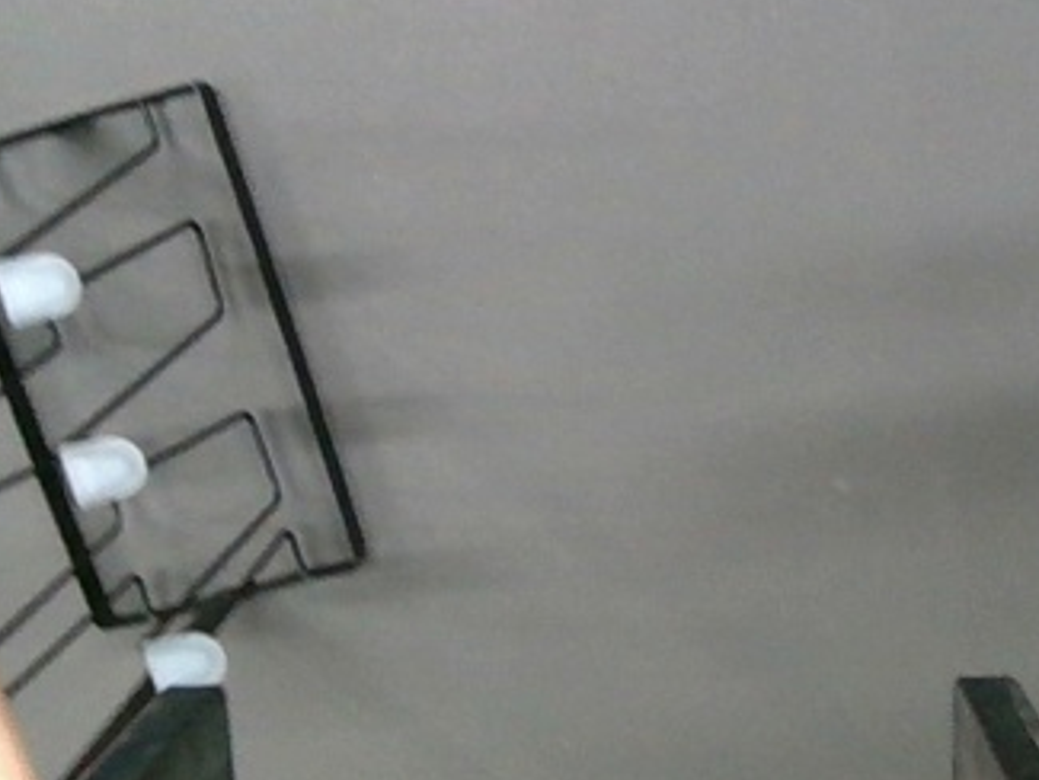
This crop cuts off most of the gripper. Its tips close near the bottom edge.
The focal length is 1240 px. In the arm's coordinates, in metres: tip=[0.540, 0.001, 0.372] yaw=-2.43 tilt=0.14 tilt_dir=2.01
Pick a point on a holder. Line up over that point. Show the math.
Holder: pixel (270, 359)
Spot straight below the gripper: (683, 250)
Gap right in the picture: about -0.184 m
Gap up in the picture: about -0.048 m
Picture right, in the arm's axes = (cos(yaw), sin(yaw)) = (cos(-2.43), sin(-2.43)) = (-0.757, -0.653)
Picture up, in the arm's axes = (-sin(yaw), cos(yaw)) = (0.653, -0.757)
Move = gap right * picture right + gap up * picture up = -0.184 * (-0.757, -0.653) + (-0.048) * (0.653, -0.757) = (0.108, 0.156) m
Target = tip + move = (0.540, 0.001) + (0.108, 0.156) = (0.648, 0.157) m
Distance to move = sqrt(0.108^2 + 0.156^2) = 0.190 m
Already lined up (within 0.02 m)? 0.190 >= 0.02, so no
